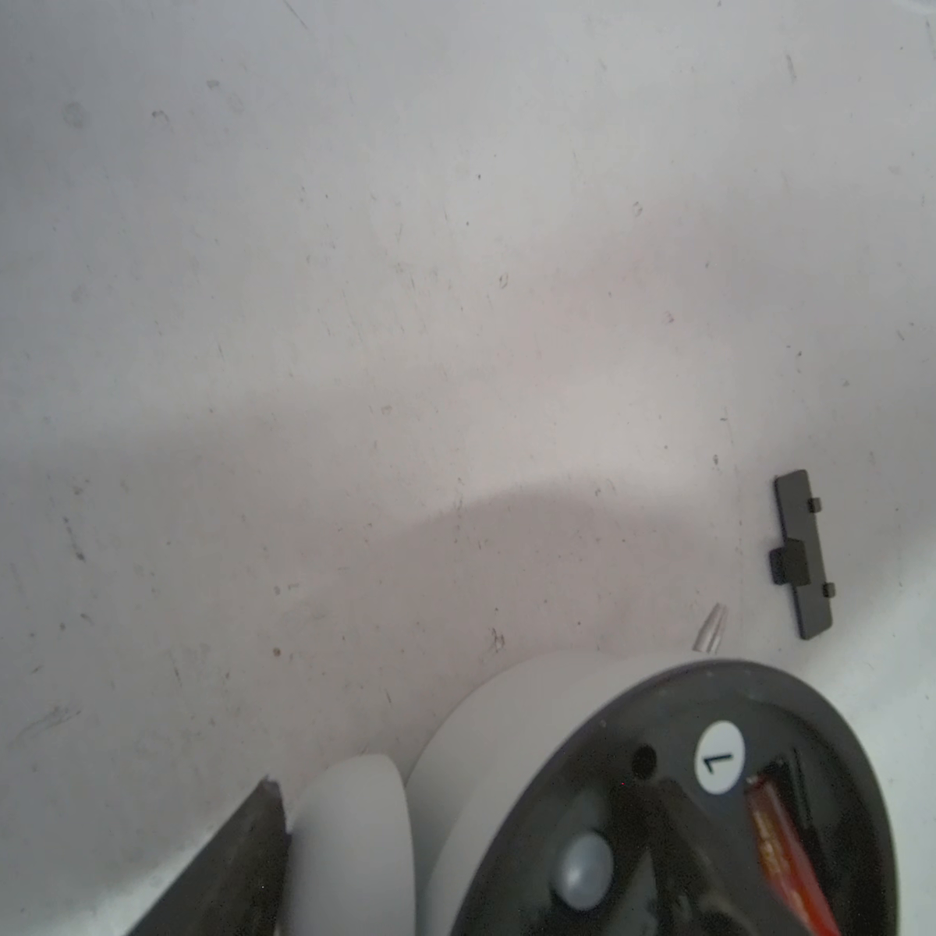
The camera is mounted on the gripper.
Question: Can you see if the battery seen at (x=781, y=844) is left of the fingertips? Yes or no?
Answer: No

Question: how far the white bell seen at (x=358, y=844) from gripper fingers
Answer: 1.6 cm

